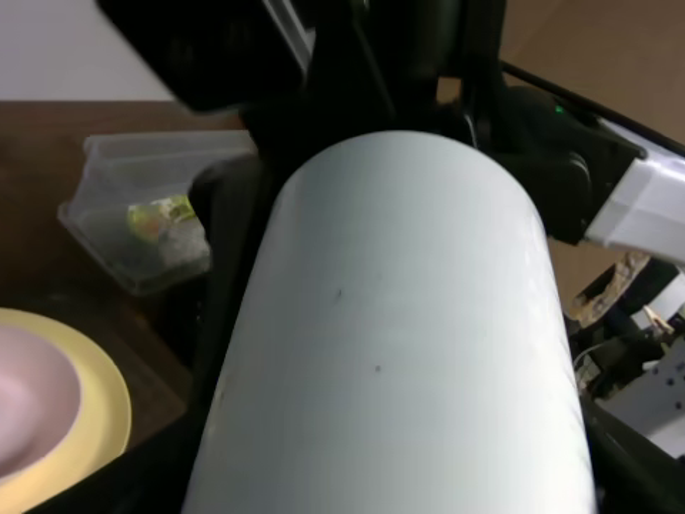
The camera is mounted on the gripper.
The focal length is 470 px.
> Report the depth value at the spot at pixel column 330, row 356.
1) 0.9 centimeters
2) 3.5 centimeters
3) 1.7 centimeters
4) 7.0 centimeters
4
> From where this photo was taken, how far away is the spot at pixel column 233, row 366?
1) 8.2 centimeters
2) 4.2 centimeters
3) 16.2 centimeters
1
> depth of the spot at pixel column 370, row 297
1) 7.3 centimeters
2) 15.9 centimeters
1
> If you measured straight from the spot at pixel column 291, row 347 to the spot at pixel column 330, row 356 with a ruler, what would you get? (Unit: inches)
0.3 inches.
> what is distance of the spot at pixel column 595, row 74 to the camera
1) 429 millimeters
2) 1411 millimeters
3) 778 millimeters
3
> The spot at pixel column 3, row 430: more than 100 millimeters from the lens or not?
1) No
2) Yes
2
